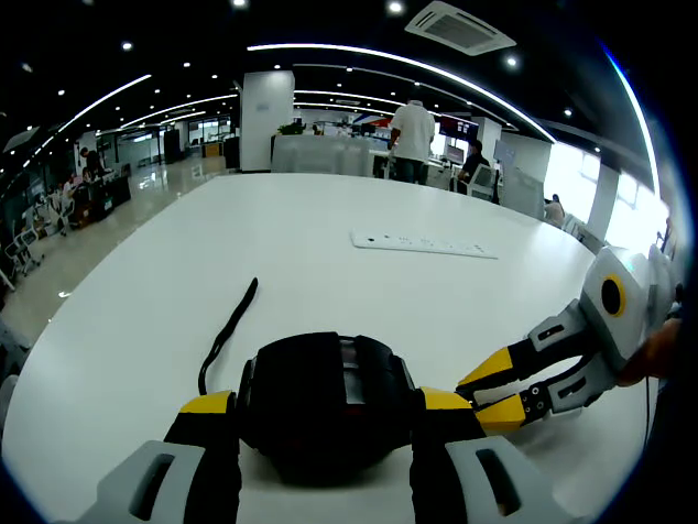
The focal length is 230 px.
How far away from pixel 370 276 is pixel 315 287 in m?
0.071

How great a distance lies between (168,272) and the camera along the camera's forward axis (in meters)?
0.240

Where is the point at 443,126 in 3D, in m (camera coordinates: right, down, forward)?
(1.631, -2.336, 3.267)

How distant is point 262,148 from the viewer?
15.526 feet

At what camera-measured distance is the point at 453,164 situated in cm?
351.5

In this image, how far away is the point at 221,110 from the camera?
4.394m

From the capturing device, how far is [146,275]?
0.226 meters

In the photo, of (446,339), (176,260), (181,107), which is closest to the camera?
(446,339)

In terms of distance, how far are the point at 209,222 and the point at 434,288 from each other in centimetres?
39.5

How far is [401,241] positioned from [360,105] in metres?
6.592

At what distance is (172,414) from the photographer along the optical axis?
4.08 inches

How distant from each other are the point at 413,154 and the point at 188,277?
2828 millimetres

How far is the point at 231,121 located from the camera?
458.0 cm

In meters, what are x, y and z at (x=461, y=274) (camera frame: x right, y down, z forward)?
(0.170, 0.017, 0.321)

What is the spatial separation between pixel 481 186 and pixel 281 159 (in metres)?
2.663

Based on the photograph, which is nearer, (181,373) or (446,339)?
(181,373)

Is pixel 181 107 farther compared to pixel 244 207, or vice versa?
pixel 181 107

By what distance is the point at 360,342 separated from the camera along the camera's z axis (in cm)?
9.2

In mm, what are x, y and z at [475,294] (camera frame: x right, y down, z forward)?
(172, 41, 281)

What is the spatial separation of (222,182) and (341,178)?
1.334 ft

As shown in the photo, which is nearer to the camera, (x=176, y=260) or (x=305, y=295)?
(x=305, y=295)

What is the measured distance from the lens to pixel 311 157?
3.185ft

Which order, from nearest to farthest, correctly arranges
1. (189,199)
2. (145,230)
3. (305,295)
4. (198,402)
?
(198,402) < (305,295) < (145,230) < (189,199)
